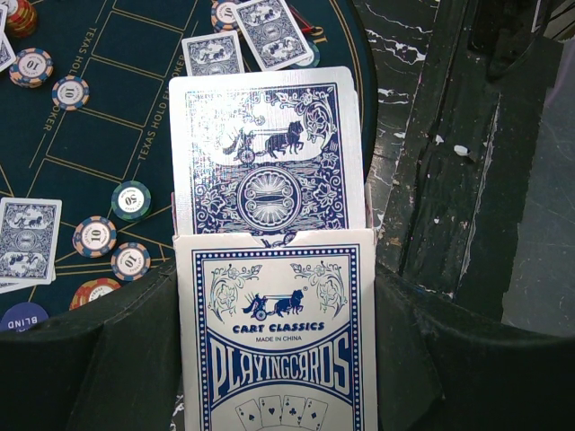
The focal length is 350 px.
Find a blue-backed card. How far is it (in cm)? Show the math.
Position in the image: (29, 220)
Edges: (27, 282), (31, 199)
Apparent size = sqrt((31 - 27)^2 + (282 - 199)^2) = 83 px
Physical size: about 8.6 cm
Depth = focal length * physical size / apparent size = 350 * 8.6 / 83 = 36.3 cm
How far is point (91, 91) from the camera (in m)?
0.390
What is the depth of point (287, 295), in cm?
11.3
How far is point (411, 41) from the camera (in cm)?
42.8
